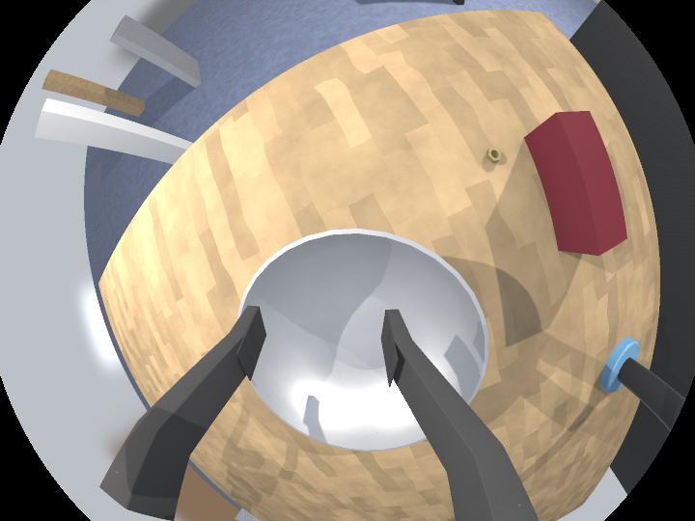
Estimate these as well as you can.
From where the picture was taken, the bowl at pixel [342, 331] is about 214 millimeters away.
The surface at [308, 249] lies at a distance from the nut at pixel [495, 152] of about 192 millimeters.
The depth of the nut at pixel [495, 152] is 166 millimeters.
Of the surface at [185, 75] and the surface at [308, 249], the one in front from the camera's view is the surface at [308, 249].
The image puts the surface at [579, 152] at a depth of 98 millimeters.
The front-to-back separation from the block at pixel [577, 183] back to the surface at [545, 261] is 59 millimeters.
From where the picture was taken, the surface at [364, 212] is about 202 millimeters away.
